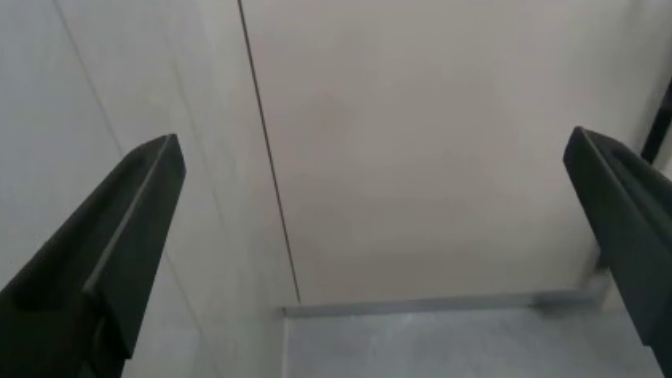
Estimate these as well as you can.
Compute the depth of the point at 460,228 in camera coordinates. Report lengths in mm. approx. 694 mm
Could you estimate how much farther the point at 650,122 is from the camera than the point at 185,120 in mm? approx. 158 mm
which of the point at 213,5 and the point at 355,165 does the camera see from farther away the point at 355,165
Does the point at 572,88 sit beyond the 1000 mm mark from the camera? no
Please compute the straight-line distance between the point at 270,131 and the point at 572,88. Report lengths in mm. approx. 327 mm
